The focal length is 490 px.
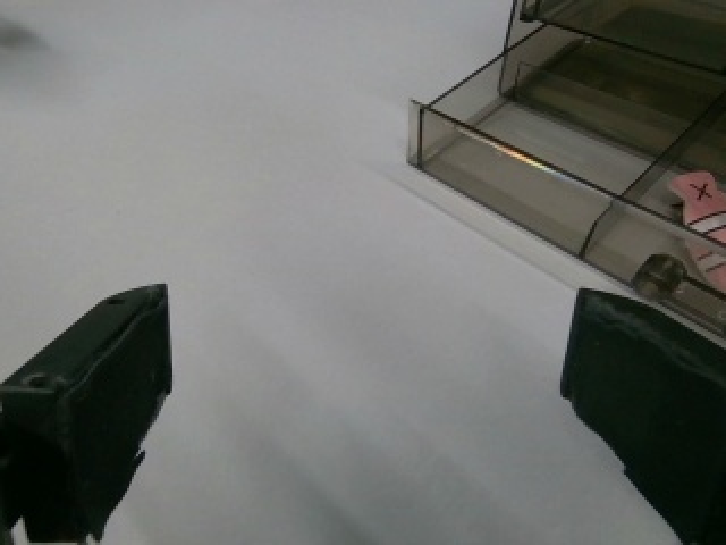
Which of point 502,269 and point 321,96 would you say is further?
point 321,96

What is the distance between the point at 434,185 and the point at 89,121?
0.18 metres

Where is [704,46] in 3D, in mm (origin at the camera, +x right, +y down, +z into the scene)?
(115, -77, 179)

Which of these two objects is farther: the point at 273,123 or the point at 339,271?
the point at 273,123

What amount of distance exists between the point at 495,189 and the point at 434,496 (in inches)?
4.29

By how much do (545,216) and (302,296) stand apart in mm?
87

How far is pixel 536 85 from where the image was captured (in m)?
0.24

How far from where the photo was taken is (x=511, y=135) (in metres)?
0.22

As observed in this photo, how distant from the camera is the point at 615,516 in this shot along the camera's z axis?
0.12 metres

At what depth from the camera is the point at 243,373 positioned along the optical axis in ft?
0.49

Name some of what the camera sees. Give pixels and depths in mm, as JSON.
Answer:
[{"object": "small pink toy skateboard", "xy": [720, 244], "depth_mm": 138}]

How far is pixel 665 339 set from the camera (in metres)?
0.08

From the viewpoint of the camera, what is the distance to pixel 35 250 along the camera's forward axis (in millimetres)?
184

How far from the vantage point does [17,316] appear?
0.536ft

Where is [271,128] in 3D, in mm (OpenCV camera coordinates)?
(-44, -68, 231)

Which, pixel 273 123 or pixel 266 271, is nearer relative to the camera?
pixel 266 271

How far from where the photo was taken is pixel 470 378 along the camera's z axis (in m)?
0.15

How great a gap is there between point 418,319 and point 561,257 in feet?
0.19
